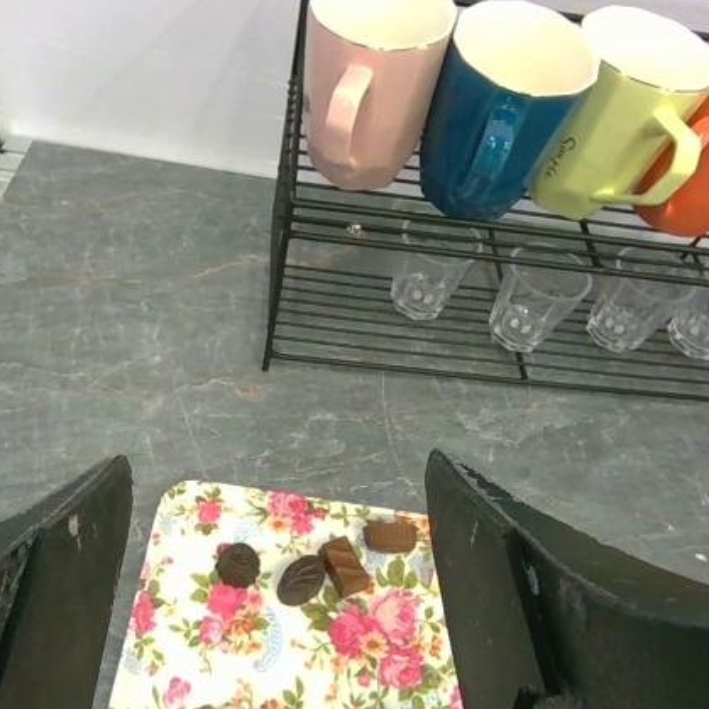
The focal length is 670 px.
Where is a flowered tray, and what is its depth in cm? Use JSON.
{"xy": [330, 664], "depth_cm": 40.2}
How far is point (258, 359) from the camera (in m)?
0.536
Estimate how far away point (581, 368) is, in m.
0.564
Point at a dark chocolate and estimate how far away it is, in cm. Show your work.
Location: (303, 579)
Edges: (281, 601), (322, 560)
Size in pixels = √((322 − 281)² + (601 − 560)²) = 58 px
True size ≈ 3.6 cm
Depth = focal length × true size ÷ size in pixels = 670 × 3.6 ÷ 58 = 41.6 cm
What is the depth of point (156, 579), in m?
0.420
